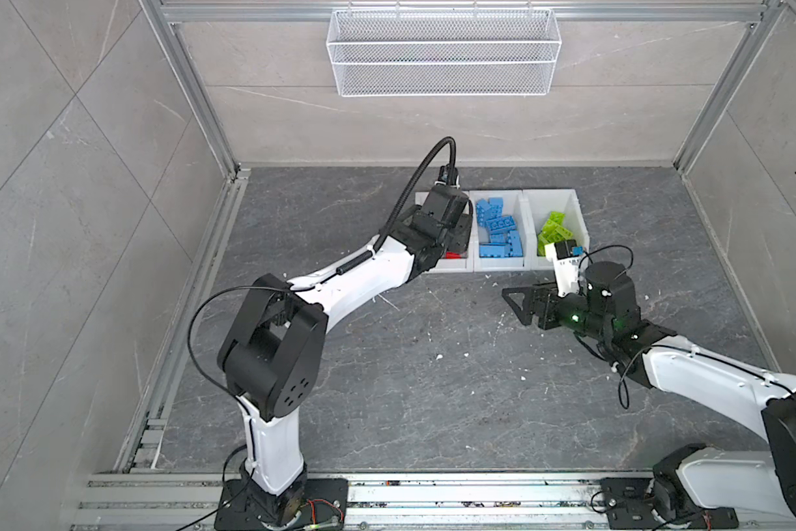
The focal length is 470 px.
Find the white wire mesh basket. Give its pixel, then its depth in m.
(522, 62), 0.896 m
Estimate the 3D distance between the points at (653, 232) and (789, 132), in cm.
32.9
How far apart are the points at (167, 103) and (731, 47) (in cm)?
119.6
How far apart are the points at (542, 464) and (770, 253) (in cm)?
64.4
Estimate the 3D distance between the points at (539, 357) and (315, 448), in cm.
43.4
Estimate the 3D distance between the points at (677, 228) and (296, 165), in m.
0.95
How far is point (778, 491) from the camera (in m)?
0.49
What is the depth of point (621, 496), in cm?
75.5
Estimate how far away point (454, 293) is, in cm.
100.0
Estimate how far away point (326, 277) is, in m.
0.55
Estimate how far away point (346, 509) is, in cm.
75.5
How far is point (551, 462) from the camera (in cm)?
79.8
